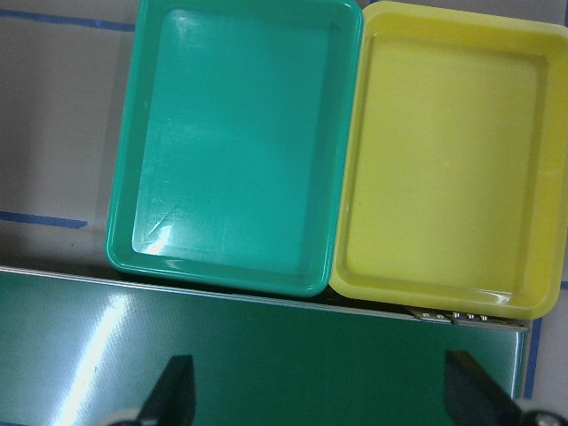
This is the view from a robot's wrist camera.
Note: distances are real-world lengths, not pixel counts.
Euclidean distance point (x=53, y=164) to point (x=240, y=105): 22.9 cm
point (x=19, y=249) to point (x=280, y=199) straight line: 31.0 cm
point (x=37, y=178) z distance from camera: 48.3 cm
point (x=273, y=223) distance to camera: 48.0 cm
